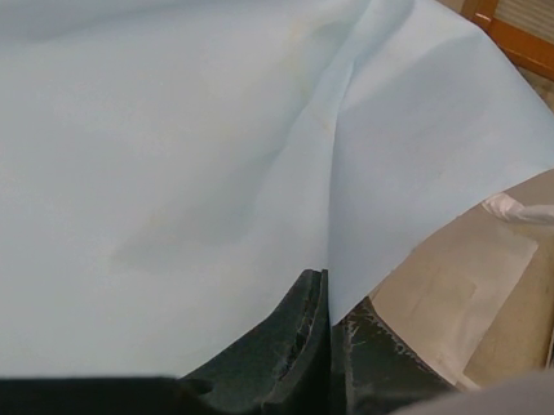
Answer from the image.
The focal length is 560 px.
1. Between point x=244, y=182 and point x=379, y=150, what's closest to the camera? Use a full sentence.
Looking at point x=244, y=182 and point x=379, y=150, what sits nearer the lens is point x=379, y=150.
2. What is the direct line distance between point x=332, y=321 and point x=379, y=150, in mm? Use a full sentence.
The distance from point x=332, y=321 to point x=379, y=150 is 63 millimetres.
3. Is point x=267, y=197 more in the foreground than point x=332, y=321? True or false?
false
